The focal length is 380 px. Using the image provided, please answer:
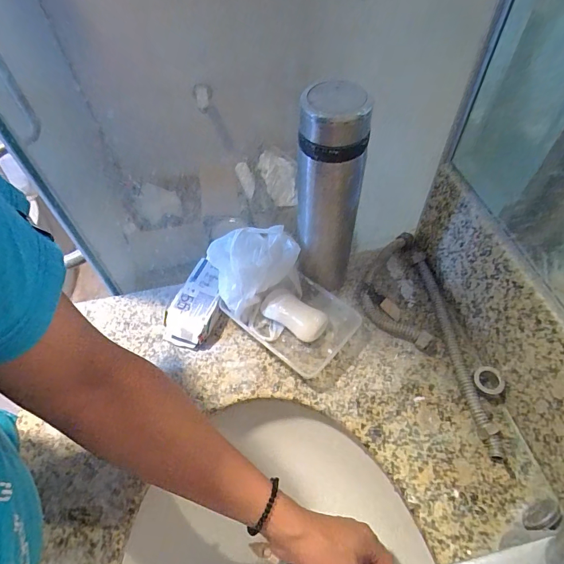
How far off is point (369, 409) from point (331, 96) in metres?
0.35

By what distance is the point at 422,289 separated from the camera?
557 mm

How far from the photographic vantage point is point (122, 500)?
1.358ft

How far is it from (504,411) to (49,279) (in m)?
0.50

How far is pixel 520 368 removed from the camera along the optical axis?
1.359 ft

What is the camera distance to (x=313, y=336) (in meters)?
0.50

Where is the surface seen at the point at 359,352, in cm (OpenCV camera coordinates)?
(10.4, 9.5, 50.4)

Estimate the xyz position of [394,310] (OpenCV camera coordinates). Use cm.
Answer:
(16.1, 4.1, 53.7)

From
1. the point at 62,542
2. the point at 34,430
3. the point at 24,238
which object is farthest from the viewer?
the point at 34,430

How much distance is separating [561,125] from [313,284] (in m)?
0.37

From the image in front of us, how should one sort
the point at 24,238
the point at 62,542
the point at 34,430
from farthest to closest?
the point at 34,430
the point at 62,542
the point at 24,238

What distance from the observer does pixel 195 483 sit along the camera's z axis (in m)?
0.36

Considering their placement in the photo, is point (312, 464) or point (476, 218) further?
point (312, 464)

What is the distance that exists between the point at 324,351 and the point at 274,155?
142.1cm

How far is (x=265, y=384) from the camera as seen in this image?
1.587 feet

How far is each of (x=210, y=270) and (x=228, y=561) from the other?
0.38m

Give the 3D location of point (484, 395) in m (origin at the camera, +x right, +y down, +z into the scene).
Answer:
(0.248, 0.139, 0.460)

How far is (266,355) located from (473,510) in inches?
11.24

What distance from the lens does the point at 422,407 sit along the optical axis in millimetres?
459

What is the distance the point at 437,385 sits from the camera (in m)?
0.47

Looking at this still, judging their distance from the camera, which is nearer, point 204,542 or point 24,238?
point 24,238

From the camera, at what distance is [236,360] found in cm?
50.5

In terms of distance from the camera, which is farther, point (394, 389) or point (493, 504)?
point (394, 389)
